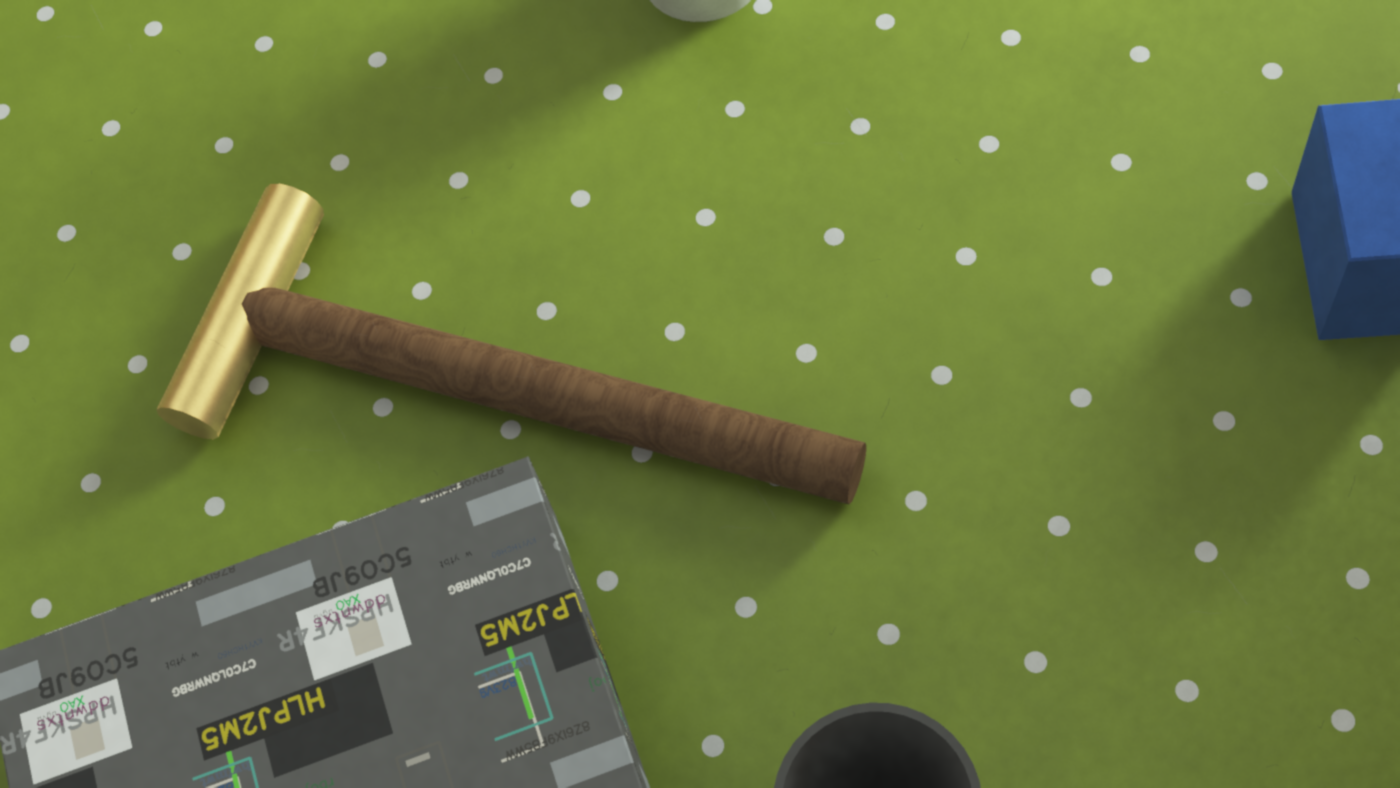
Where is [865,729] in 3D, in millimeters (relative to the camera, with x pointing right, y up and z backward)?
(55, -112, -652)

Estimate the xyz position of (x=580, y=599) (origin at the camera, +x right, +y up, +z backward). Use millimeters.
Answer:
(-44, -76, -720)

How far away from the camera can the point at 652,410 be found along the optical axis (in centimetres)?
76.4

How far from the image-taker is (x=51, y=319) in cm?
84.4

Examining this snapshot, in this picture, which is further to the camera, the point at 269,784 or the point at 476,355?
the point at 476,355

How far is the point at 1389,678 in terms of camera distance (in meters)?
0.713

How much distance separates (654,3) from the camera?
87.8cm

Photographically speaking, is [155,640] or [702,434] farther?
[702,434]

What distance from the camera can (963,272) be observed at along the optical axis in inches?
31.69

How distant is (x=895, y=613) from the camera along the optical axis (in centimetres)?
74.4

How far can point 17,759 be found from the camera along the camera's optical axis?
2.272 ft

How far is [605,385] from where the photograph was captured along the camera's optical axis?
772 mm

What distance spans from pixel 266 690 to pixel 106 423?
0.182 metres

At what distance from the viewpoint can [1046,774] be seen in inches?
27.99

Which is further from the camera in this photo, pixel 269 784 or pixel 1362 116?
pixel 1362 116

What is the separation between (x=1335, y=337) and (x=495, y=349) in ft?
1.099

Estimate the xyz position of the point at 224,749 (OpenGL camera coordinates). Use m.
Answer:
(-0.168, -0.125, -0.686)

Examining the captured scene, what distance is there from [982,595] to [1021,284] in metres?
0.136

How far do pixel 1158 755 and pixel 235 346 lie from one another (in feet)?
1.311

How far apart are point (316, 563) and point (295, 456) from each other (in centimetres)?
9.9

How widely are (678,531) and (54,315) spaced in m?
0.295
